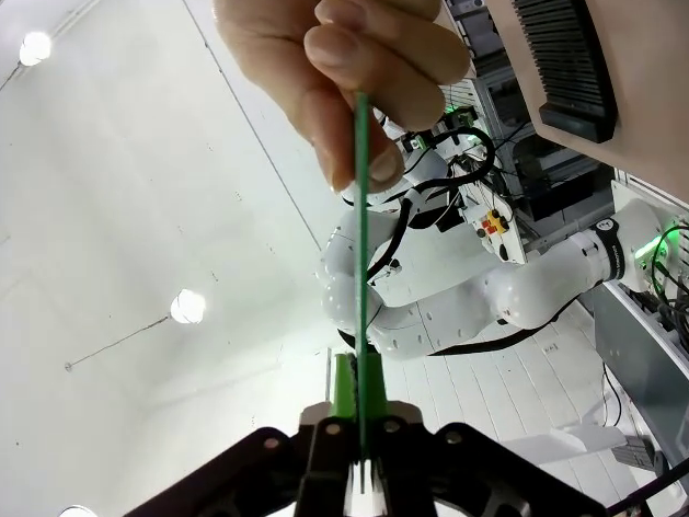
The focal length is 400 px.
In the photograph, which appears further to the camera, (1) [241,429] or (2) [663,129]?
(1) [241,429]

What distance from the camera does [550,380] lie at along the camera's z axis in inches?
107.60

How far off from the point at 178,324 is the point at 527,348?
5.456 meters

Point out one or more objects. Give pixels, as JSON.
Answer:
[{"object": "thin green PCB", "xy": [360, 215]}]

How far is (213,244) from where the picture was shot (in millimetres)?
5527

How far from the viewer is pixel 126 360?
4917 mm

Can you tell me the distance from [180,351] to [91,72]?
447.7 cm

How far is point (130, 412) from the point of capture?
4.614 meters

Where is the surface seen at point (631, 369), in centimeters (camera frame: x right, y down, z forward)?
(78.9, 29.9, 84.7)

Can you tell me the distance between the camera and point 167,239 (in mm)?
5372

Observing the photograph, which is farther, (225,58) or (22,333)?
(225,58)

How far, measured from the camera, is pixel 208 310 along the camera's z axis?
6.011m

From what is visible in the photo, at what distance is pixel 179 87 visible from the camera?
443.5 cm

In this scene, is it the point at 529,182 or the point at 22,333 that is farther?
the point at 22,333

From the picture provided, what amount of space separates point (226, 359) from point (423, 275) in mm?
2884

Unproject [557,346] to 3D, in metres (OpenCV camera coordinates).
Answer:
(1.827, 0.746, 2.986)

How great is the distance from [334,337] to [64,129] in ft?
15.407

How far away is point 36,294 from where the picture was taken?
385.1 centimetres
